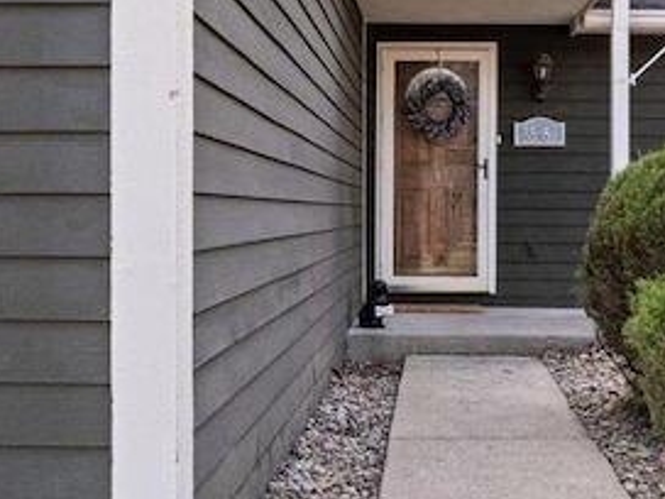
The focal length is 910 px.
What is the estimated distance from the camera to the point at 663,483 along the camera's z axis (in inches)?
132

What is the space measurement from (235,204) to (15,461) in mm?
952

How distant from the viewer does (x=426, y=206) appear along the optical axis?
7.02 meters

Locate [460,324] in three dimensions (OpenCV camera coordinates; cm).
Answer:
(88, 51, 616)

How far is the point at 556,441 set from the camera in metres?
3.83

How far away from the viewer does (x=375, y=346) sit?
5.85m

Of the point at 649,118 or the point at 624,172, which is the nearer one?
the point at 624,172

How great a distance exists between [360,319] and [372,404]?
5.26 ft

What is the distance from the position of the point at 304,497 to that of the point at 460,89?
13.7 feet

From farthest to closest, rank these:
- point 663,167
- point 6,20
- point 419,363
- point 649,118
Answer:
1. point 649,118
2. point 419,363
3. point 663,167
4. point 6,20

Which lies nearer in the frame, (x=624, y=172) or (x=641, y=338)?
(x=641, y=338)

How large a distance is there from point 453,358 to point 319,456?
1939 mm

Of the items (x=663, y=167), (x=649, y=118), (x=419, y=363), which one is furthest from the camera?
(x=649, y=118)

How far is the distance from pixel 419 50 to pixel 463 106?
0.54m

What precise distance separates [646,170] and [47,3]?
8.87 ft

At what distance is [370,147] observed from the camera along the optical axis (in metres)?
6.91

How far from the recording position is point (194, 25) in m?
2.33

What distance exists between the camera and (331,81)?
4.99 meters

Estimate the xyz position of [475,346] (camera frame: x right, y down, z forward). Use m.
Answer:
(0.92, 0.61, 5.74)

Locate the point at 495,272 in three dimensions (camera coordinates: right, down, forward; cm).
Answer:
(125, 18, 686)

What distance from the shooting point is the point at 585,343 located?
18.6ft

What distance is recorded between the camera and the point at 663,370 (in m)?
2.29
